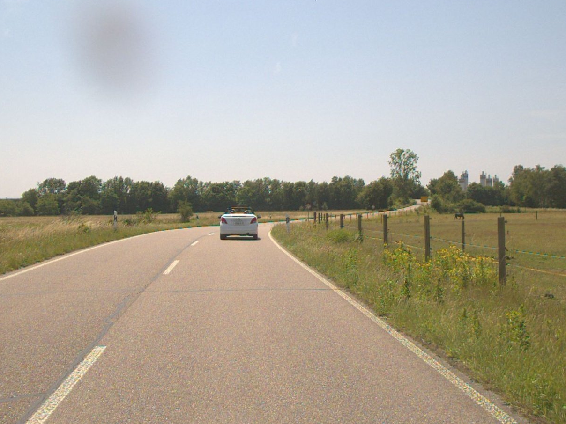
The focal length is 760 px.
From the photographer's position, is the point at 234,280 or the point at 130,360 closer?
the point at 130,360

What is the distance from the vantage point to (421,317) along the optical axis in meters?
9.02

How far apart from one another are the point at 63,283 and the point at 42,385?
27.6 feet

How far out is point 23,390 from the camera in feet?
20.0

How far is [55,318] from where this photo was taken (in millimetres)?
9897

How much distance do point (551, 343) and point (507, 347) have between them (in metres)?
0.59

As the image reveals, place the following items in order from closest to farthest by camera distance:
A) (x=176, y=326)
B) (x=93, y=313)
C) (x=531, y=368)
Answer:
(x=531, y=368) < (x=176, y=326) < (x=93, y=313)

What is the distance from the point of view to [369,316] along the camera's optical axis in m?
10.4

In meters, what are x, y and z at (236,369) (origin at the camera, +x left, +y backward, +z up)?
(0.42, -6.87, -1.35)

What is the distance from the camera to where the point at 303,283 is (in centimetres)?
1441

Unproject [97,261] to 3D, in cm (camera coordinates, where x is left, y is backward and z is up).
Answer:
(483, -1955, -124)

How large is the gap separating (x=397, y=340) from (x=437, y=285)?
170 inches

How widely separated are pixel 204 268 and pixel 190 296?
5221mm

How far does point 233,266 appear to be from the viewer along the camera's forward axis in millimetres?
18305

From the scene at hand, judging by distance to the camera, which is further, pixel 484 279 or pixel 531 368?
pixel 484 279

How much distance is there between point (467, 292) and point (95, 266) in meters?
9.32

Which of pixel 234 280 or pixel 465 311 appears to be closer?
pixel 465 311

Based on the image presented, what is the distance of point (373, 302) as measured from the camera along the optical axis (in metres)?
11.6

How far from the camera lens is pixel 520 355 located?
6719 mm

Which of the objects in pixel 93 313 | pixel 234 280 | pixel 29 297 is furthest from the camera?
pixel 234 280

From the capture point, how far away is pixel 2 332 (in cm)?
877

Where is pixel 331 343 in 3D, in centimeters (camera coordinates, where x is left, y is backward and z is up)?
(-53, -832, -137)

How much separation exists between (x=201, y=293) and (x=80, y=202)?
196ft
